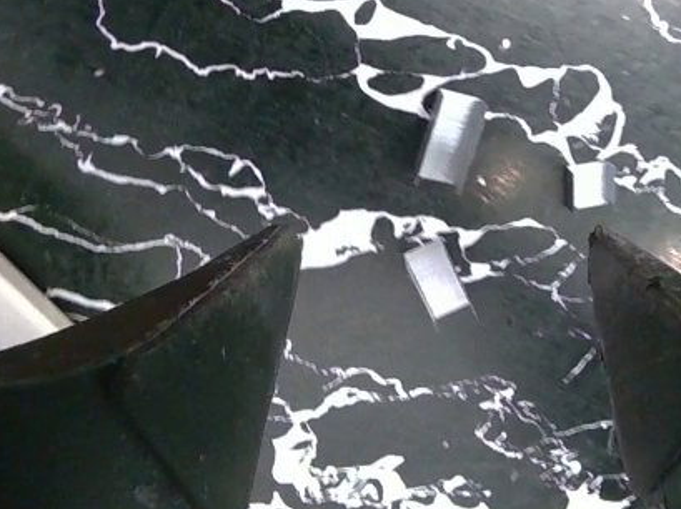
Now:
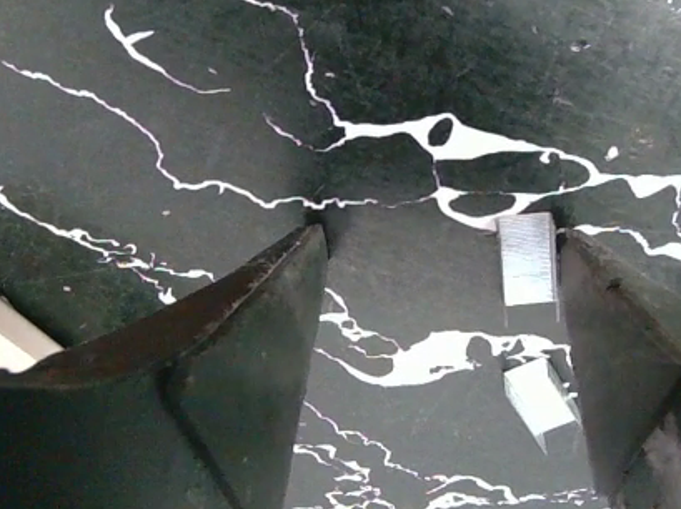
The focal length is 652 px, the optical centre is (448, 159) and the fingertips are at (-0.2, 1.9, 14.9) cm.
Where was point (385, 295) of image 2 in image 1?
[301, 170]
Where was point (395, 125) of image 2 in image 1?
[327, 2]
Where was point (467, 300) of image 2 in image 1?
[375, 178]
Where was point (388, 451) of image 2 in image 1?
[289, 342]
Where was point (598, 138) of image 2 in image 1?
[495, 29]
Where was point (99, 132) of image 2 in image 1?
out of view
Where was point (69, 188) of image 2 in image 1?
out of view
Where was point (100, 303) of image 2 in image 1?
[13, 169]
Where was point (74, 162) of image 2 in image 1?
[9, 12]
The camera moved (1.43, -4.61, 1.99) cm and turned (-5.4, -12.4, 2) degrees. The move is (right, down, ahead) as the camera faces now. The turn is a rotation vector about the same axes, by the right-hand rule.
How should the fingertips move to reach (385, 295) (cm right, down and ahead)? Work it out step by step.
In image 1: (301, 170)
Lens distortion: small
Without the rotation = (301, 170) rotated by (5.4, 12.4, -2) degrees = (444, 111)
Parallax in y = 111 − 295 = -184 px
Pixels from centre = 111 − 159 = -48 px
Depth = (focal length × move down − pixels from centre × move ahead) / parallax = (652 × (-4.61) − (-48) × 1.99) / (-184) = (-3005.72 − (-95.52)) / (-184) = -2910.2 / (-184) = 15.8 cm
Right of the camera = (x − centre x) × depth / focal length = (385 − 448) × 15.8 / 652 = -1.5 cm
Down from the camera = (y − centre y) × depth / focal length = (295 − 159) × 15.8 / 652 = 3.3 cm
Offset = (right, down, depth) − fingertips = (-1.5, 3.3, 15.8) − (-0.2, 1.9, 14.9) = (-1.3, 1.4, 0.9) cm
Would closing now pinch that exact spot? maybe
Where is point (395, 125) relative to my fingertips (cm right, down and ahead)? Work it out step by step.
In image 1: (327, 2)
Lens distortion: small
Without the rotation = (327, 2) rotated by (5.4, 12.4, -2) degrees = (462, -60)
Parallax in y = -60 − 125 = -185 px
Pixels from centre = -60 − 159 = -219 px
Depth = (focal length × move down − pixels from centre × move ahead) / parallax = (652 × (-4.61) − (-219) × 1.99) / (-185) = (-3005.72 − (-435.81)) / (-185) = -2569.91 / (-185) = 13.9 cm
Right of the camera = (x − centre x) × depth / focal length = (395 − 448) × 13.9 / 652 = -1.1 cm
Down from the camera = (y − centre y) × depth / focal length = (125 − 159) × 13.9 / 652 = -0.7 cm
Offset = (right, down, depth) − fingertips = (-1.1, -0.7, 13.9) − (-0.2, 1.9, 14.9) = (-0.9, -2.6, -1.0) cm
Would closing now pinch that exact spot? no
